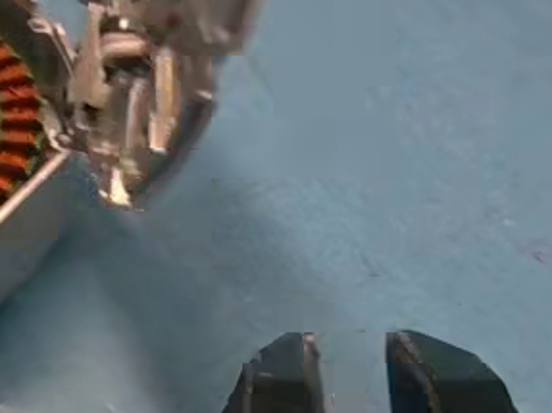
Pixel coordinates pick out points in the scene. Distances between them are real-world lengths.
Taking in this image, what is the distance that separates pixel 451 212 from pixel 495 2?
11.0cm

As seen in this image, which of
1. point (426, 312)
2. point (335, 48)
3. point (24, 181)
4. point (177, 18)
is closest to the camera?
point (177, 18)

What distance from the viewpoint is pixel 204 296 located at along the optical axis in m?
0.165

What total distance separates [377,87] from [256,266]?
8.0 centimetres

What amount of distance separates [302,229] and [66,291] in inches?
2.28

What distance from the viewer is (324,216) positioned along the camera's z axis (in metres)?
0.189

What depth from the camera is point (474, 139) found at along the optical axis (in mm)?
222

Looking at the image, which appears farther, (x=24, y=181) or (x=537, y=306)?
(x=537, y=306)

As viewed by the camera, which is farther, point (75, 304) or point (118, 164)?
point (75, 304)

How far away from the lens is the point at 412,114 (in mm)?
223

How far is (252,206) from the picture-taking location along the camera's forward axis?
0.186 meters

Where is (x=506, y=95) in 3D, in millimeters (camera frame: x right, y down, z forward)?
(71, -34, 240)

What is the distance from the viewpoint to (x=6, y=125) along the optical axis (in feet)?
0.502

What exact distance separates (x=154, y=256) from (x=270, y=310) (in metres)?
0.028

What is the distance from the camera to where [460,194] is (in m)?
0.205

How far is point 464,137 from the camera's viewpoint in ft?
0.727

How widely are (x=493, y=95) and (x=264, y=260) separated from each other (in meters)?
0.105

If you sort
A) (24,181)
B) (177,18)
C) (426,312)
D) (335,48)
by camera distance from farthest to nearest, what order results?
(335,48) > (426,312) > (24,181) > (177,18)

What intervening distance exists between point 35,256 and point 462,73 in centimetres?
15.1

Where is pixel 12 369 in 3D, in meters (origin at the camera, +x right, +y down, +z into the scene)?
(-0.050, 0.032, 0.143)

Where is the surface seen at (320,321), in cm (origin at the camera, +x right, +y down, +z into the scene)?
(1.0, 2.6, 16.8)

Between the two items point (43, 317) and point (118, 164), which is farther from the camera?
point (43, 317)

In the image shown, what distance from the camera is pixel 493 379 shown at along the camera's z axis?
8.3 cm
